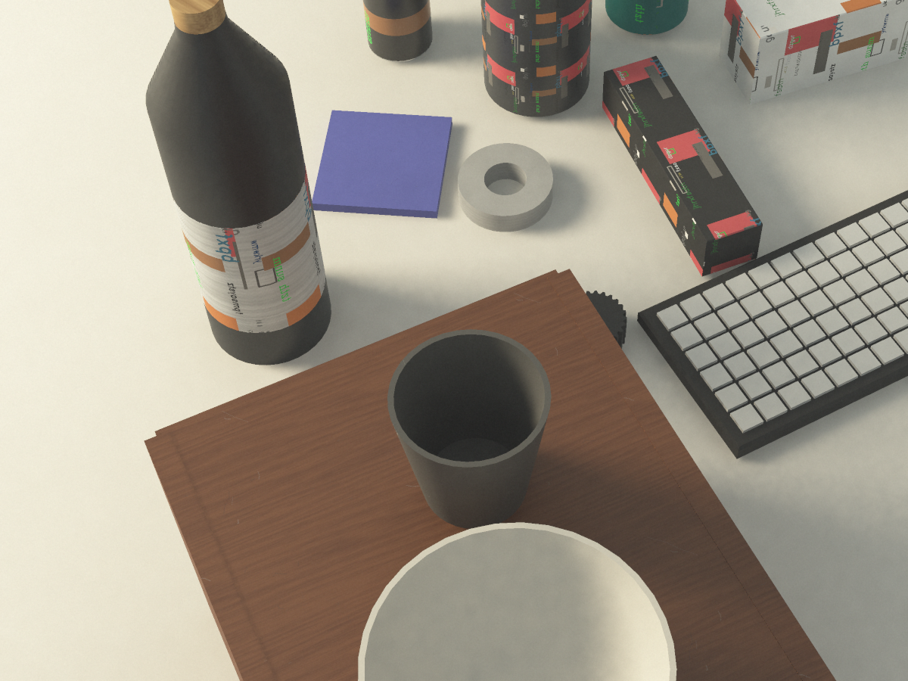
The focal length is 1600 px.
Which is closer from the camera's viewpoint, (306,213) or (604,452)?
(604,452)

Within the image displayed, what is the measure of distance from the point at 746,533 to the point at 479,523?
0.952 ft

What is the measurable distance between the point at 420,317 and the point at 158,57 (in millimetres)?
348

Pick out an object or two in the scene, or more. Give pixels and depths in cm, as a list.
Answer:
- box [681,166]: 117.2 cm
- cup [471,421]: 84.2 cm

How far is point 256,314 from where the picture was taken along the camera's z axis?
1.088 metres

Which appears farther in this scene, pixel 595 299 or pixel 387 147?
pixel 387 147

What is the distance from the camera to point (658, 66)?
1230mm

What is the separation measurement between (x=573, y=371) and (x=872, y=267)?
14.12 inches

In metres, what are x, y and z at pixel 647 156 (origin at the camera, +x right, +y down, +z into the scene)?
(0.144, -0.137, 1.196)

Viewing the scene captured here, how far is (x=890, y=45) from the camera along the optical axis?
125.9cm

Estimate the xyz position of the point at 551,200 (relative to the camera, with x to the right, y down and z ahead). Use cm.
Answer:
(7.4, -10.5, 121.1)

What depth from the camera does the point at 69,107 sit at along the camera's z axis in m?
1.291

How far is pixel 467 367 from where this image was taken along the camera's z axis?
2.663ft

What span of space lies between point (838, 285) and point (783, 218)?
3.25 inches

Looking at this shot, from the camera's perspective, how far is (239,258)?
40.81 inches

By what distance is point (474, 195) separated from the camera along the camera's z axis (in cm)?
119.4

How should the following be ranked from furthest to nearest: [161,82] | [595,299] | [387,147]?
[387,147], [595,299], [161,82]

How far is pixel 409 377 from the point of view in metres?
0.793
